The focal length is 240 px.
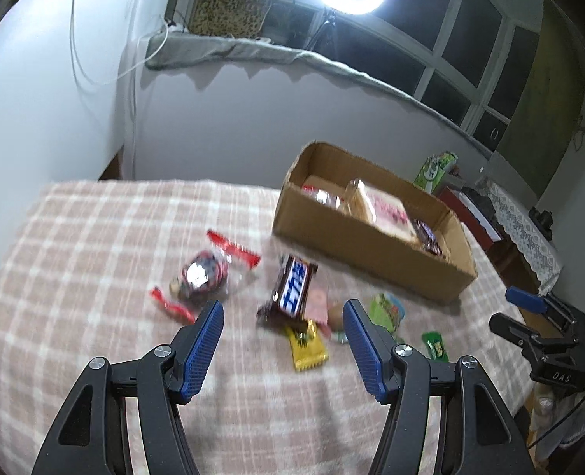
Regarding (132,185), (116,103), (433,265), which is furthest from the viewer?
(116,103)

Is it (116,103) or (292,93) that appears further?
(292,93)

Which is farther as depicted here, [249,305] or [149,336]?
[249,305]

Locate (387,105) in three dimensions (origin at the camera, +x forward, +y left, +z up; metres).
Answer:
(0.668, -0.319, 0.438)

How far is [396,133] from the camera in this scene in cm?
75.4

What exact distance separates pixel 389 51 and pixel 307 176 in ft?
4.828

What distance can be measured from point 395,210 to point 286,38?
111.2 cm

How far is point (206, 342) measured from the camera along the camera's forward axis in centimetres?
8.8

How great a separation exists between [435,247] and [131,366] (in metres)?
0.377

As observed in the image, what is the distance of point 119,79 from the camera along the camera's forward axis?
0.386m

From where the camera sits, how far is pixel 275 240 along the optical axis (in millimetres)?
263

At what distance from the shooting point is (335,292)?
236 mm

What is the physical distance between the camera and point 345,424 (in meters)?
0.141

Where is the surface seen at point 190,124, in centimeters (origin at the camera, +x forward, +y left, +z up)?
(58.6, 28.8, 32.6)

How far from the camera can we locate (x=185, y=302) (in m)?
0.167

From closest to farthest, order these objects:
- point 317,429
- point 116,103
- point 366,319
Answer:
point 366,319 < point 317,429 < point 116,103

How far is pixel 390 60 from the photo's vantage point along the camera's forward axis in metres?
1.159

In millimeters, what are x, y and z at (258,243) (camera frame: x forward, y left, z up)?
(253, 36, -6)

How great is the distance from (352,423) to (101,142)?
67.7 cm

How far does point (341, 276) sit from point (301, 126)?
0.568 meters

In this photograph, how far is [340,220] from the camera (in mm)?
226

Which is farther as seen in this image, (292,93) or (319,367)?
(292,93)

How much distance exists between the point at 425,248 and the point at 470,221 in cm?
65.5
